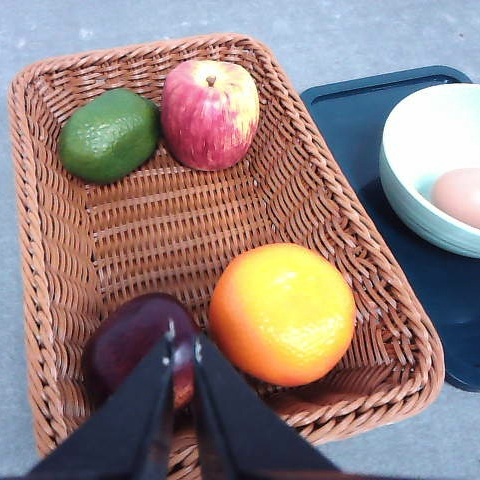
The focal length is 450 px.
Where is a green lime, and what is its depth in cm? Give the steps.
Location: (109, 135)
Endpoints: (64, 166), (156, 107)
Size in the image = √((156 − 64)² + (166 − 107)²) = 109 px
Real size ≈ 7.9 cm
Distance = focal length × real size / size in the image = 450 × 7.9 / 109 = 32.6 cm
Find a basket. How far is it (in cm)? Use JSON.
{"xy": [158, 230], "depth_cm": 32.2}
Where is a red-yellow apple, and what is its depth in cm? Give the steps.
Location: (209, 97)
Endpoints: (210, 60), (210, 169)
Size in the image = 169 − 60 = 109 px
Real size ≈ 7.6 cm
Distance = focal length × real size / size in the image = 450 × 7.6 / 109 = 31.4 cm
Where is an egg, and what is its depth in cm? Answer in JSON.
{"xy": [462, 192], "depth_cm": 34.3}
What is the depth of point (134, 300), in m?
0.238
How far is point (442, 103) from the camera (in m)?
0.341
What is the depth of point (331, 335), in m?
0.222
